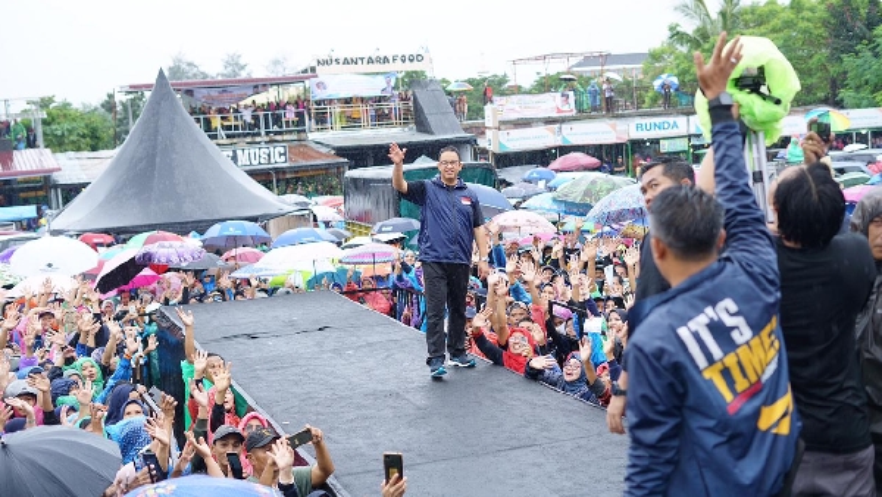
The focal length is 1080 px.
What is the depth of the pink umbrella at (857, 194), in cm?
1279.3
